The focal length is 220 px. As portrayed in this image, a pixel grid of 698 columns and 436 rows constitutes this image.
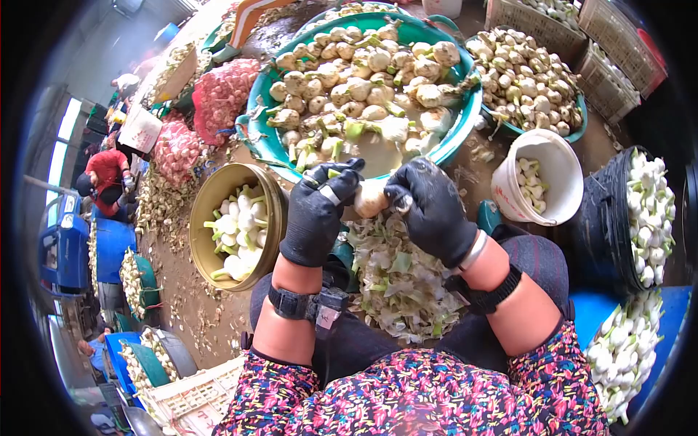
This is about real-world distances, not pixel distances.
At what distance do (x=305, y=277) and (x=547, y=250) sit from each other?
343 mm

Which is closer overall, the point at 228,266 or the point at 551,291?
the point at 551,291

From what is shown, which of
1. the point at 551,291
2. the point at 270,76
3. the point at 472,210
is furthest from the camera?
the point at 472,210

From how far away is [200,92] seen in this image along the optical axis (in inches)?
30.66

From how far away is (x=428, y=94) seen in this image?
37.8 cm

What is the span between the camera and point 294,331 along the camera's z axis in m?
0.248

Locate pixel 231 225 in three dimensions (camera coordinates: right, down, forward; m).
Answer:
(-0.329, 0.022, 0.505)

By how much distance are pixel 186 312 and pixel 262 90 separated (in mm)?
1173

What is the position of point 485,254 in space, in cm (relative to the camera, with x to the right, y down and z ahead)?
(13.0, 3.9, 20.6)

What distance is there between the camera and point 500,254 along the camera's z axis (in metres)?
0.205

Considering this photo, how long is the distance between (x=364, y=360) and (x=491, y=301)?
246 millimetres

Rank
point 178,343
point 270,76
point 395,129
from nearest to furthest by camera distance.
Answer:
1. point 395,129
2. point 270,76
3. point 178,343

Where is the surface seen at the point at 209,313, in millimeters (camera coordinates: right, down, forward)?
(-738, 474, 835)

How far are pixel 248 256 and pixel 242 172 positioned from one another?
0.229m

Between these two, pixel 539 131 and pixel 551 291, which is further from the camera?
pixel 539 131

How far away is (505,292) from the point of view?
0.194m

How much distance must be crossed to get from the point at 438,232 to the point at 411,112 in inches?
12.87

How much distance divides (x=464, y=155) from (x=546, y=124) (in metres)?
0.330

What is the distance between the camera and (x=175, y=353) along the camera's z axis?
2.275 feet

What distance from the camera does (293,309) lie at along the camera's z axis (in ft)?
0.813

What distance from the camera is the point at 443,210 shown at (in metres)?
0.204

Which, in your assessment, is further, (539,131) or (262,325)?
(539,131)

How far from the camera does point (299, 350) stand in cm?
24.9
